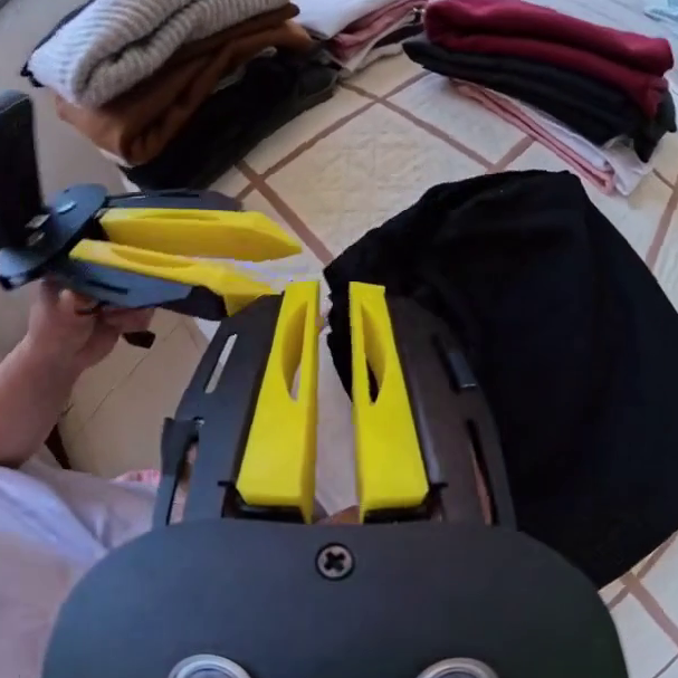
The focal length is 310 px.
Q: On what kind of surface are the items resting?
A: A pale surface with brown crisscrossing lines
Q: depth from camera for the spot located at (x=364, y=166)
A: 0.267 meters
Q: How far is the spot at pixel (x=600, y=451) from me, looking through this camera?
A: 0.156 meters
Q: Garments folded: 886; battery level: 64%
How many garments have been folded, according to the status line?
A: 886 garments
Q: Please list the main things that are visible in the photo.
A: Folded clothes, black fabric, two grippers with yellow fingers, a person's arm
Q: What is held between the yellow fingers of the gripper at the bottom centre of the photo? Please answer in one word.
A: Nothing
